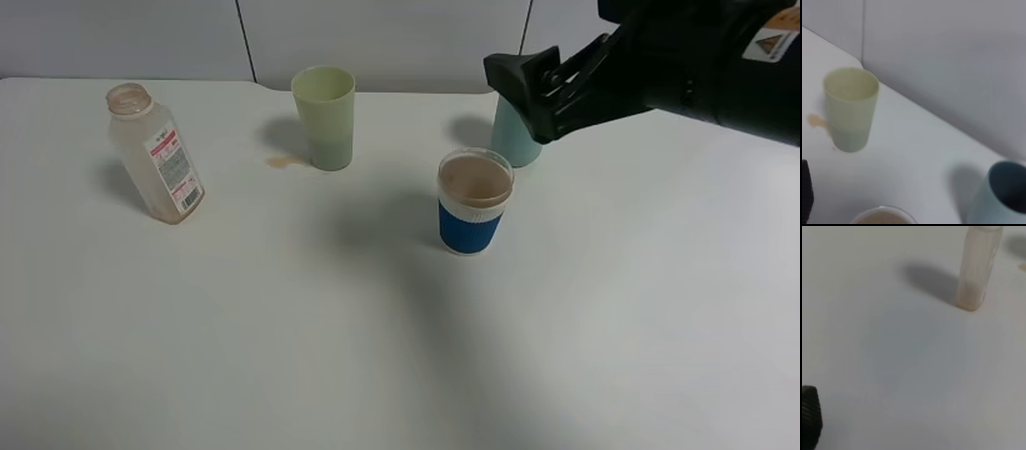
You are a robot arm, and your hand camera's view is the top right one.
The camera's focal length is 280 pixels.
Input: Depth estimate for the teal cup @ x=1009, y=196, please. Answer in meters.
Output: It's about 0.336m away.
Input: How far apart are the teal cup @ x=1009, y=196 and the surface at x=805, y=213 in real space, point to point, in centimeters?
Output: Around 28.6cm.
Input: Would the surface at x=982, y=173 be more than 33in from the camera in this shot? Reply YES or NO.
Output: NO
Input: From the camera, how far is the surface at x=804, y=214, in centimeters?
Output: Roughly 10.2cm.
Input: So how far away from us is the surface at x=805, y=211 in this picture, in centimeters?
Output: 10.3cm, roughly.
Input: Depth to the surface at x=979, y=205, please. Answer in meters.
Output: I'd say 0.302m.
